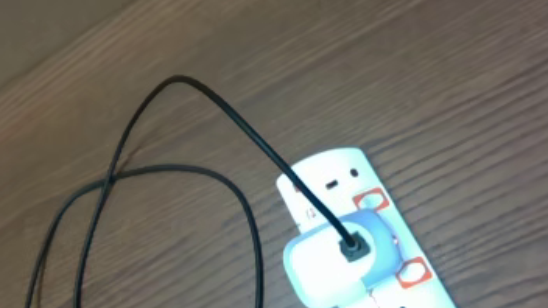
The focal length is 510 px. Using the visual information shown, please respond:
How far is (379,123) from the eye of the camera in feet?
1.303

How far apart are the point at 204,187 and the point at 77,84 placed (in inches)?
7.56

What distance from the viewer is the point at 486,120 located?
0.375 metres

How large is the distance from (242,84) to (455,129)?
176mm

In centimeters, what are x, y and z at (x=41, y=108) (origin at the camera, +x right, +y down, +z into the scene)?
(-24.3, -4.8, 50.7)

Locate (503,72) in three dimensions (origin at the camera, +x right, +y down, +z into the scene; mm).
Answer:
(162, -57, 385)

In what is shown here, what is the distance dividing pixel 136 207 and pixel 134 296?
0.078 meters

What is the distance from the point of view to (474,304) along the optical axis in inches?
13.15

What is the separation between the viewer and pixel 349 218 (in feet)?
1.052

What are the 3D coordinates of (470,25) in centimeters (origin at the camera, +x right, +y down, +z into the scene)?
(14.5, -9.5, 40.4)

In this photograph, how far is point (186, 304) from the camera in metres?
0.389

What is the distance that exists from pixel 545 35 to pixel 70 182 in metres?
0.406

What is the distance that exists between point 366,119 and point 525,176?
4.52 inches

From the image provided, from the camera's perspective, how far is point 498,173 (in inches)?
14.18

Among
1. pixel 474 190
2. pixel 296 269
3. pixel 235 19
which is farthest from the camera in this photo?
pixel 235 19

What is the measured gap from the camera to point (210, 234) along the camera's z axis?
1.326 ft

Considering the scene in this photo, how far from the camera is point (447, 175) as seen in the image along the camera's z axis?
1.210ft

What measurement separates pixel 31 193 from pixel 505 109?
416 millimetres

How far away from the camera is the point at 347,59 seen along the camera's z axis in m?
0.424

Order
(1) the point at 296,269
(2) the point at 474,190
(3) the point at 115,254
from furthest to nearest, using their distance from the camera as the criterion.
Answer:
(3) the point at 115,254 → (2) the point at 474,190 → (1) the point at 296,269

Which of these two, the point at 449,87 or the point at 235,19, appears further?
the point at 235,19

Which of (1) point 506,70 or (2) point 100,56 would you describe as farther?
(2) point 100,56

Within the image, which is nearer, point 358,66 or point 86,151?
point 358,66
